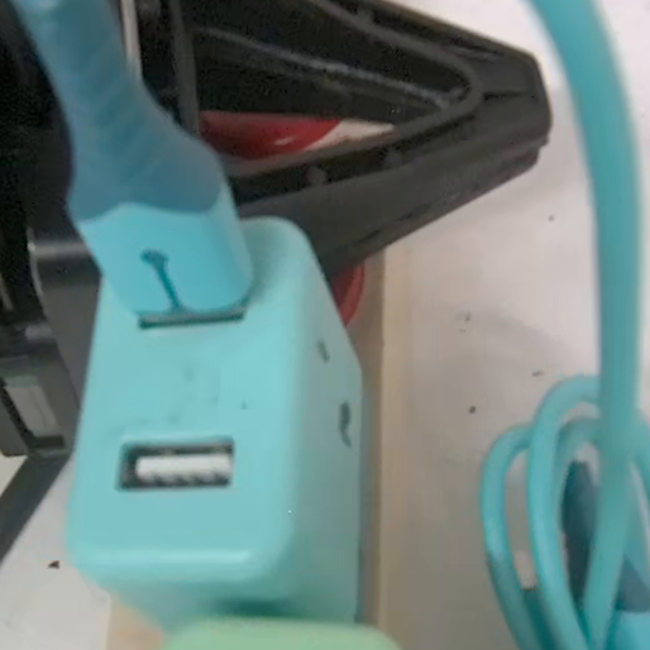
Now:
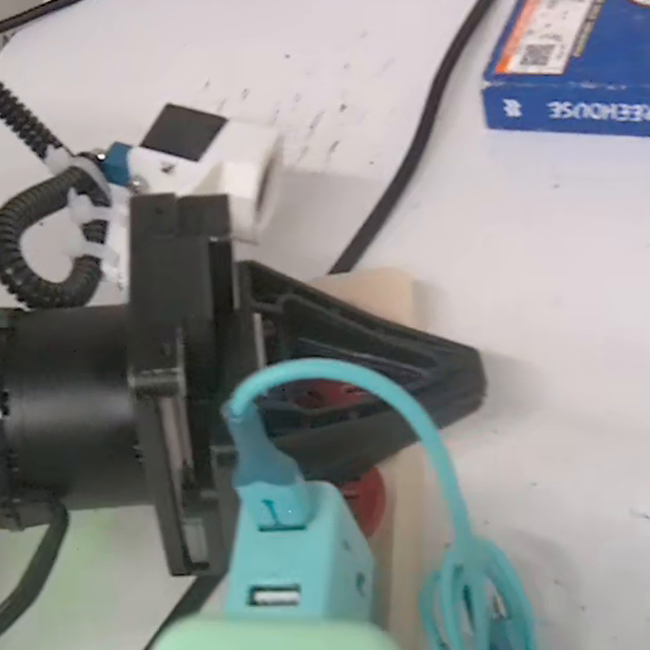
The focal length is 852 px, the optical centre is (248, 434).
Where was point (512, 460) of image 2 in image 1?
[583, 267]
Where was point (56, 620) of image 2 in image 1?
out of view
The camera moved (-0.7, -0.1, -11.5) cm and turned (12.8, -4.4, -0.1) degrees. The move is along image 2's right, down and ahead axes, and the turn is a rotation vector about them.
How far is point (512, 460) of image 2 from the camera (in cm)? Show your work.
Match in image 1: (583, 267)
Lens distortion: small, but non-square pixels can throw off triangulation
Estimated depth ≈ 28.5 cm
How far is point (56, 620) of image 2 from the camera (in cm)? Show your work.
Match in image 1: out of view, so can't triangulate
Estimated depth ≈ 31.0 cm
